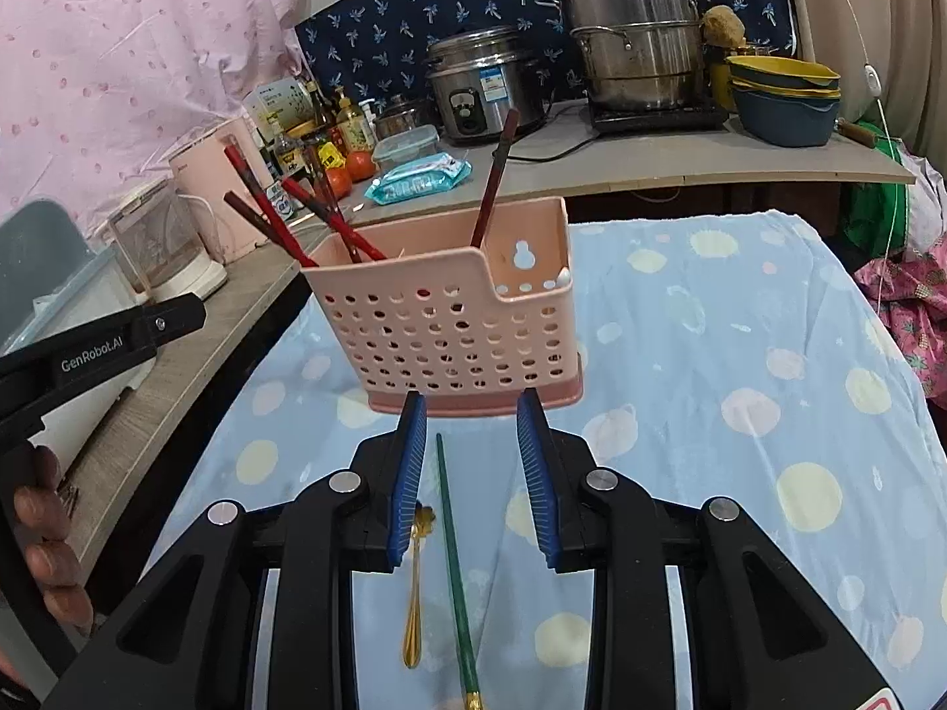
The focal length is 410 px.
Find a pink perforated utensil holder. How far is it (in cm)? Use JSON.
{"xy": [452, 321], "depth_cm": 27.2}
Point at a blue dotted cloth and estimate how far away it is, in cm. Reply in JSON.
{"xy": [741, 370], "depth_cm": 27.6}
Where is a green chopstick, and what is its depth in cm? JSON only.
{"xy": [462, 623], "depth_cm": 19.0}
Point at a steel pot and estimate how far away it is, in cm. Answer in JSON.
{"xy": [481, 74], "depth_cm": 77.9}
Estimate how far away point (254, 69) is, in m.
0.939
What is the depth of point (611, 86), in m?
0.685
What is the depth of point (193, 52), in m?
0.714
